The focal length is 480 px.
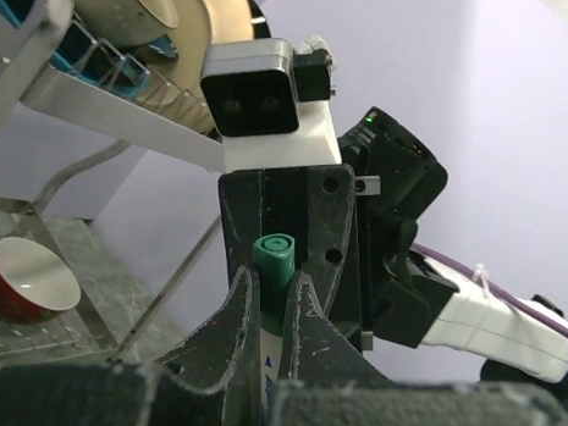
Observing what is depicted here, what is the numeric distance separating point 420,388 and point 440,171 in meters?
0.292

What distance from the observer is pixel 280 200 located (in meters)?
0.223

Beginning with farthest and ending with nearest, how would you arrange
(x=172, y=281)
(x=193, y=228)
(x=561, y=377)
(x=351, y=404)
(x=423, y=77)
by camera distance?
(x=193, y=228) > (x=423, y=77) > (x=172, y=281) > (x=561, y=377) > (x=351, y=404)

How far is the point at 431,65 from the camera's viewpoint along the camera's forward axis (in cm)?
84.4

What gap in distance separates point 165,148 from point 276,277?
1.038 feet

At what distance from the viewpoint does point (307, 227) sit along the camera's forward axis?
20.6 cm

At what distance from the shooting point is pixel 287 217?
0.221m

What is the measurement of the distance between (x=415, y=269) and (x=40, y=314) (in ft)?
1.463

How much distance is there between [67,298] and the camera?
24.03 inches

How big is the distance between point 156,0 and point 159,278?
641 mm

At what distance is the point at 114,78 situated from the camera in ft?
1.117

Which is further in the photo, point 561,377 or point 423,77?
point 423,77

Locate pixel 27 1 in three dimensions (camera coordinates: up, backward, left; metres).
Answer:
(0.136, -0.315, 0.165)

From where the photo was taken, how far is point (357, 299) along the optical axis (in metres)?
0.220

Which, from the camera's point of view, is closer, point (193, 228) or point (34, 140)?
point (34, 140)

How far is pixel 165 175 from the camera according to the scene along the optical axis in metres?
0.996

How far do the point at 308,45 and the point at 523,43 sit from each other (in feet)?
2.361

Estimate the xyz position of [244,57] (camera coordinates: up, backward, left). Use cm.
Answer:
(6.7, -21.1, 1.7)

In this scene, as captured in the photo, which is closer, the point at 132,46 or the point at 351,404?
the point at 351,404

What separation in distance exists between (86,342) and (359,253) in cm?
57.1

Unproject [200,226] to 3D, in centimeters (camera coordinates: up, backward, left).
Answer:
(-2.7, -96.1, 16.5)

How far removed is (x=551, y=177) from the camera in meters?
0.769

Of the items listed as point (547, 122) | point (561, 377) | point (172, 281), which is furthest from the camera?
point (547, 122)
